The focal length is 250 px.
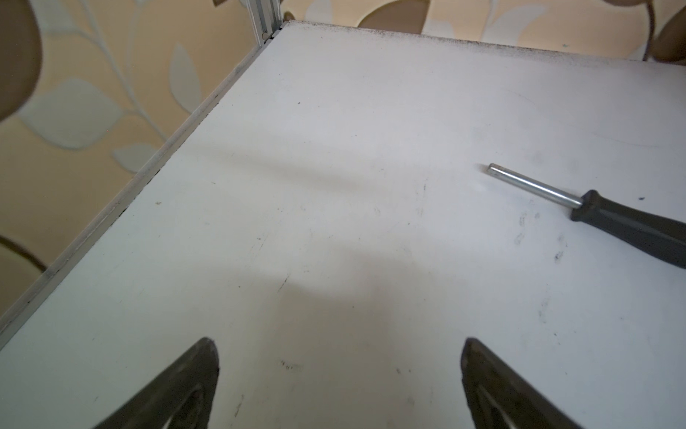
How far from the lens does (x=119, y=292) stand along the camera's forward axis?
0.524ft

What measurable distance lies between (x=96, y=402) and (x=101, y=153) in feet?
0.667

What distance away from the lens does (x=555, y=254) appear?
171 millimetres

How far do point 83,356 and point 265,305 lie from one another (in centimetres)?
10.5

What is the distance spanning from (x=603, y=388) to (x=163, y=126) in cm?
41.8

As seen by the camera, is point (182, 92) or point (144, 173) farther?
point (182, 92)

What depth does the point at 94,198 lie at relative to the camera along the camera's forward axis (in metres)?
0.233

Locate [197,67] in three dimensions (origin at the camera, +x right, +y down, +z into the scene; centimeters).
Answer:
(-18.5, -17.5, 30.9)

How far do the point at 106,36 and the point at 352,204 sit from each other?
0.257 meters

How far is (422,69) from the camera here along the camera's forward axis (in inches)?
11.54

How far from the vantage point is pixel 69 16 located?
7.33 inches

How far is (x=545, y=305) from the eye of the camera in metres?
0.154

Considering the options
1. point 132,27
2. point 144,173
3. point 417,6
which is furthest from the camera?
point 417,6

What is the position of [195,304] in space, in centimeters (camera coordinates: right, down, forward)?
(-9.3, 5.3, 15.6)

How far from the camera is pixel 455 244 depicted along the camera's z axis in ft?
0.575

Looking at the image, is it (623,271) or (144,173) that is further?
(144,173)

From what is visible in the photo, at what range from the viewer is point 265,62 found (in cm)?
30.6

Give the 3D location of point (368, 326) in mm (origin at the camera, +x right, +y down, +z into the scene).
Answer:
(15, 62, 149)

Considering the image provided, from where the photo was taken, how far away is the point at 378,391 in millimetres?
132

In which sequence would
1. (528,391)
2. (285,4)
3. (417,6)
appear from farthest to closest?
(285,4) → (417,6) → (528,391)

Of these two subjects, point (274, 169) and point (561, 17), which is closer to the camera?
point (274, 169)

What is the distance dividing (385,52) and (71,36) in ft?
1.001

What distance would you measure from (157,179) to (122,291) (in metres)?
0.090
